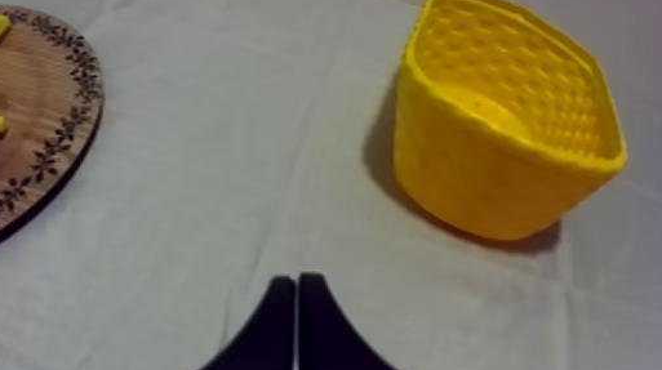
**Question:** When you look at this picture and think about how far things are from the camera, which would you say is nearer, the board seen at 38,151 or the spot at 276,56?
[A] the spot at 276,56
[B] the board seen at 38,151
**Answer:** B

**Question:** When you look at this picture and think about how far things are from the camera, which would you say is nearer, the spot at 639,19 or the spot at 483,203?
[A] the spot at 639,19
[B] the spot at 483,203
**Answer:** B

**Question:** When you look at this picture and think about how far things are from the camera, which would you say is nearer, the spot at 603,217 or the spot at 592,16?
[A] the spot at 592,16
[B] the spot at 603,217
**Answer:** B

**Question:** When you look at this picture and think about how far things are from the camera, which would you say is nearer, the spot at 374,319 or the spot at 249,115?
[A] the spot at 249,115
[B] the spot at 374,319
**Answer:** B

